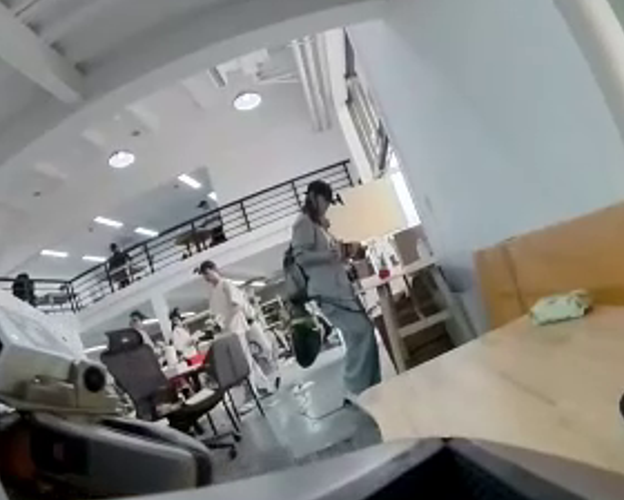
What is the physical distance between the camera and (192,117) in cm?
627.2

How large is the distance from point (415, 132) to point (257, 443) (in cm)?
248.7

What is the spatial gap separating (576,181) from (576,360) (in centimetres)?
58.0

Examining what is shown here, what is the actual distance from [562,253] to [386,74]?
2134 millimetres

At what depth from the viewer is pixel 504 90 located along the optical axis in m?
1.011

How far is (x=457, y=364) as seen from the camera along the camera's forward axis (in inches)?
32.45

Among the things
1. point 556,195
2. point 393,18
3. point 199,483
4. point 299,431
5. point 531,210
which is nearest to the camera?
point 199,483

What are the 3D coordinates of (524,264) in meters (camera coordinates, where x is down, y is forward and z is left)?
(0.050, 1.129, -0.818)

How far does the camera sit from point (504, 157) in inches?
45.80

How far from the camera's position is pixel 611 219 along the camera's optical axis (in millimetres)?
613

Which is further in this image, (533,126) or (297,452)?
(297,452)

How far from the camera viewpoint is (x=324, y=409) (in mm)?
2432

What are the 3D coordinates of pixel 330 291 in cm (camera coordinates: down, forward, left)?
(25.0, 208.8, -10.9)

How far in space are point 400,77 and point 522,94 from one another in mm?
1417

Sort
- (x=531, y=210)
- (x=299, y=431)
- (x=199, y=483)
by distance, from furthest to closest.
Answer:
(x=299, y=431) → (x=531, y=210) → (x=199, y=483)

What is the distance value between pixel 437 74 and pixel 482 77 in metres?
0.464

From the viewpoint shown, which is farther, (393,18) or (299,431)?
(299,431)

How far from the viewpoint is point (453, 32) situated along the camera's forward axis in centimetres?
124.2

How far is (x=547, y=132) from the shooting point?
85.0 cm

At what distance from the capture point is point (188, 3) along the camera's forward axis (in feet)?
6.208

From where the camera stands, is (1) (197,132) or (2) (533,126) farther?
(1) (197,132)

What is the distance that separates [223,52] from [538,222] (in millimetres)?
2022

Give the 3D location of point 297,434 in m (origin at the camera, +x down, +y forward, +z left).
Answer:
(1.239, 2.202, 0.163)
